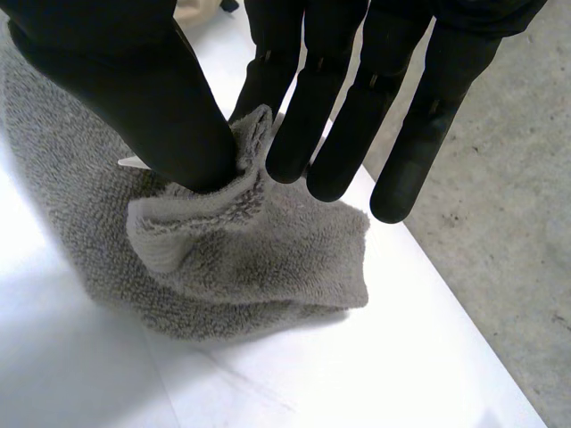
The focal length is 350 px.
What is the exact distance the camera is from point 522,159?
21.02 inches

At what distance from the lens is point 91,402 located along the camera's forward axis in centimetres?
14.9

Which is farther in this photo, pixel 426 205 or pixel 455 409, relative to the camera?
pixel 426 205

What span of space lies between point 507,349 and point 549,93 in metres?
0.398

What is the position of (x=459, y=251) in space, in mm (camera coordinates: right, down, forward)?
(300, 67, 590)

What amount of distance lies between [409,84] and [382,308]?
0.437 metres

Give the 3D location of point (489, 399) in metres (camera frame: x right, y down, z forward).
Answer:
(0.257, 0.234, 0.431)

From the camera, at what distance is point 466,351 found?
47.5 cm

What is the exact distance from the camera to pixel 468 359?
0.462 metres

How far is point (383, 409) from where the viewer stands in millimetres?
277

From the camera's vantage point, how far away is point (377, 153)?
2.195ft

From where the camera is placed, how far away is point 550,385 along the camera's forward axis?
526 mm

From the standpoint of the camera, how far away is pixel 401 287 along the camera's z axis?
0.449m

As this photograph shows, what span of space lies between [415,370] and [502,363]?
32.0 centimetres

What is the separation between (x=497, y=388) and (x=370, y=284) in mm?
267

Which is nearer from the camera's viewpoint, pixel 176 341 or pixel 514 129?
pixel 176 341

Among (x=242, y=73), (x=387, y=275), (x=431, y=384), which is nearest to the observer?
(x=431, y=384)

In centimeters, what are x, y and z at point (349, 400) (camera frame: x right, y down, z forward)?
(4.9, 13.9, 25.6)

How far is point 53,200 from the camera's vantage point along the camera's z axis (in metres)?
0.176

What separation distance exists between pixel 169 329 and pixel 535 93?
601mm

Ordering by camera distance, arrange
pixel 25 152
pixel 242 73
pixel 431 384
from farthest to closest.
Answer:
pixel 242 73 → pixel 431 384 → pixel 25 152

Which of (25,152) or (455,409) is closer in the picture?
(25,152)

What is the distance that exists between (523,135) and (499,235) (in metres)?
0.158
